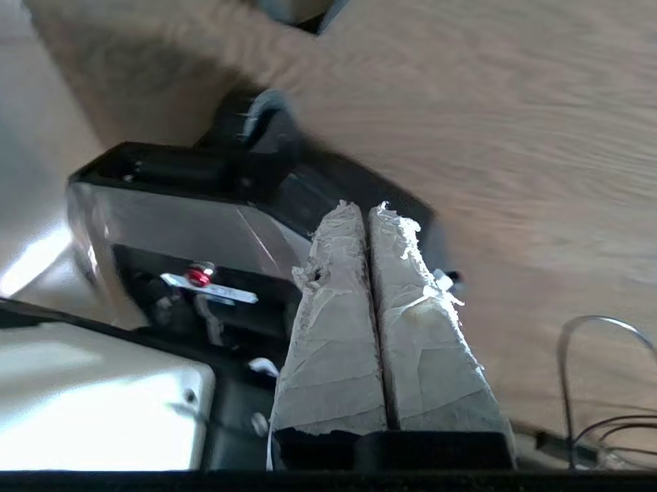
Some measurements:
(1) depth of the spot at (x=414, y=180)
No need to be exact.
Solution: 611 millimeters
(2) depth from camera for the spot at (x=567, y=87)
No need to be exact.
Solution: 457 millimeters
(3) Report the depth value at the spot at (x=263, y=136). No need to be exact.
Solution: 567 millimeters
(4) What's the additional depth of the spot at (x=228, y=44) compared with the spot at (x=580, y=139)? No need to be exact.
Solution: 88 millimeters
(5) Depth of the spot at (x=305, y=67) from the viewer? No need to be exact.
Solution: 558 millimeters
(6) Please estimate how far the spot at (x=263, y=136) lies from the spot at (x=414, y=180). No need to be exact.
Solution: 213 millimeters
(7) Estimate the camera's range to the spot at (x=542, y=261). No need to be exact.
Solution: 625 millimeters
